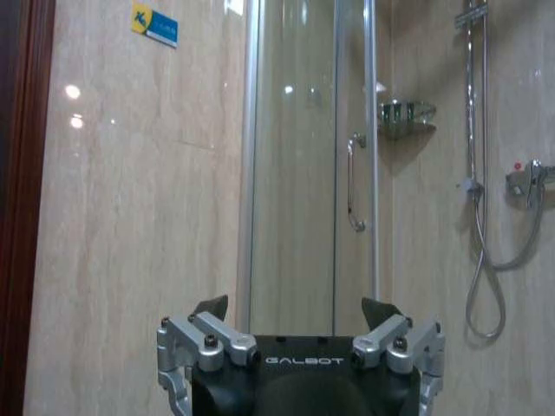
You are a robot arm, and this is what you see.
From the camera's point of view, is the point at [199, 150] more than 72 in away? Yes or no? no
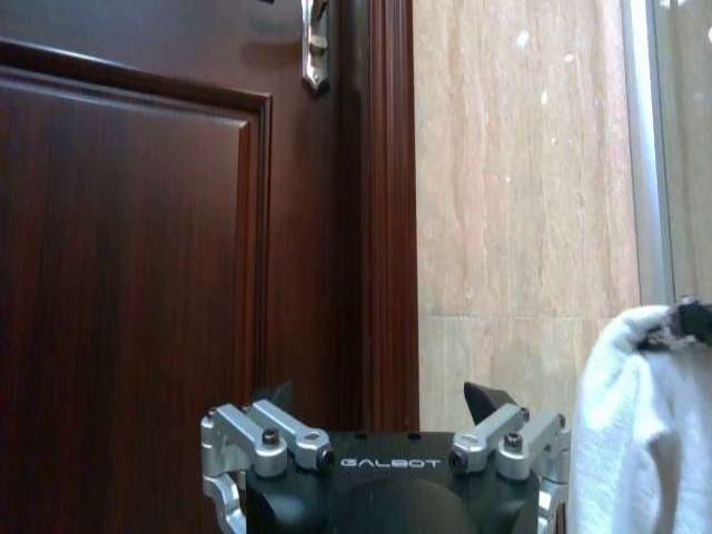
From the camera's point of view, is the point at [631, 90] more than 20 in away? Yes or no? yes
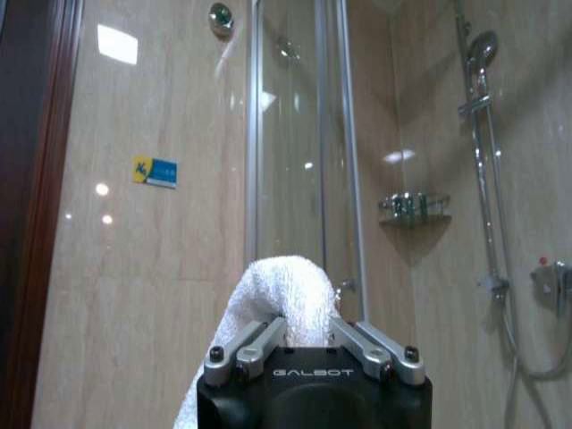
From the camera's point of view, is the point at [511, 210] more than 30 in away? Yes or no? yes
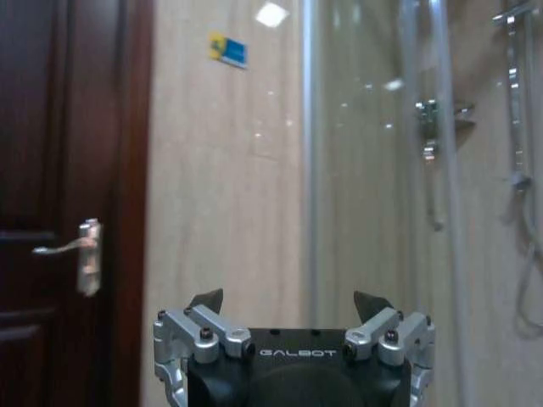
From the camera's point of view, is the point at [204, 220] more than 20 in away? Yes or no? yes
